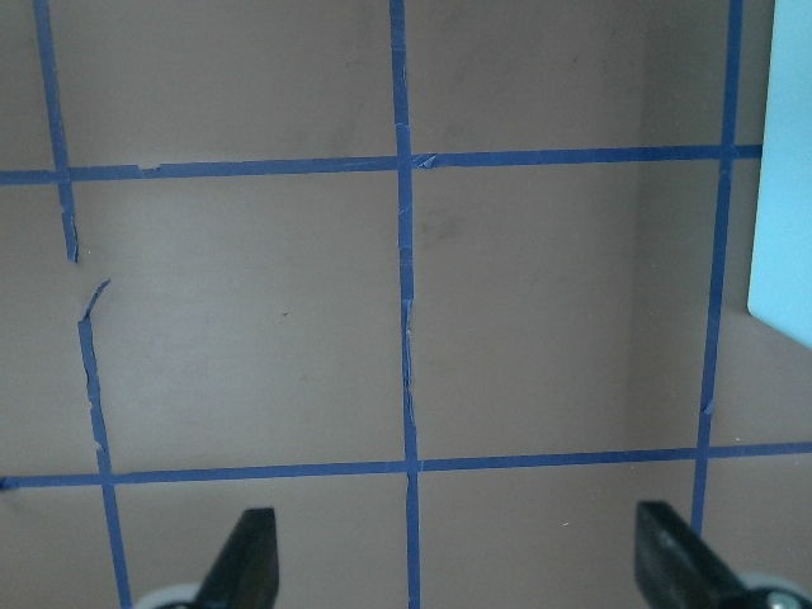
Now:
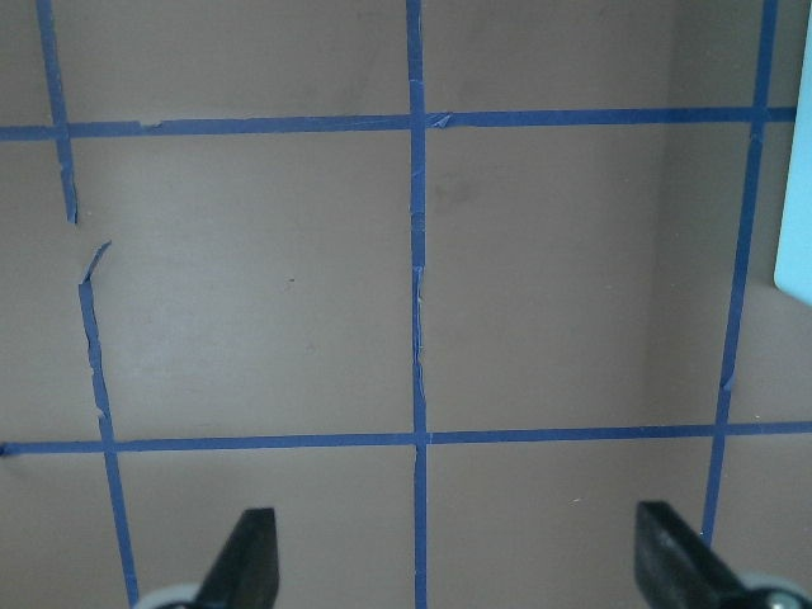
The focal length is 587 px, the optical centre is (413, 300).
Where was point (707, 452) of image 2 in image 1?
[690, 474]
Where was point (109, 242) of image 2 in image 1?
[108, 281]
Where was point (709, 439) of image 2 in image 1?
[692, 462]
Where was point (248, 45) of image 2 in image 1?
[242, 92]
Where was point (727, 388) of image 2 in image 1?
[707, 413]
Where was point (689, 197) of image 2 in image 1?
[664, 230]
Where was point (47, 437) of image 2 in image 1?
[46, 470]
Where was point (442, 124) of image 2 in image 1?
[427, 165]
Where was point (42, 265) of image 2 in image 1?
[43, 303]
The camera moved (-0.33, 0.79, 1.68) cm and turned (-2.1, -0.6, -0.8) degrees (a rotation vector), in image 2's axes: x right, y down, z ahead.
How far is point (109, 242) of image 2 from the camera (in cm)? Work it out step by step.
Same point in image 1: (108, 281)
Lens distortion: small
Corrected for the turn = (108, 281) rotated by (2.1, 0.6, 0.8) degrees = (116, 255)
Shift in y = 255 - 242 = 13 px
Pixels from centre = 255 - 300 = -45 px
Depth = (focal length * move down - pixels from centre * move ahead) / shift = (587 * 0.79 - (-45) * 1.68) / 13 = (463.73 - (-75.6)) / 13 = 539.33 / 13 = 41.5 cm
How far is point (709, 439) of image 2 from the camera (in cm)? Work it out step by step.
Same point in image 1: (692, 462)
Lens distortion: small
Corrected for the turn = (692, 462) rotated by (2.1, 0.6, 0.8) degrees = (695, 444)
Shift in x = 695 - 709 = -14 px
Pixels from centre = 695 - 413 = 282 px
Depth = (focal length * move right - pixels from centre * move ahead) / shift = (587 * (-0.33) - 282 * 1.68) / (-14) = (-193.71 - 473.76) / (-14) = -667.47 / (-14) = 47.7 cm
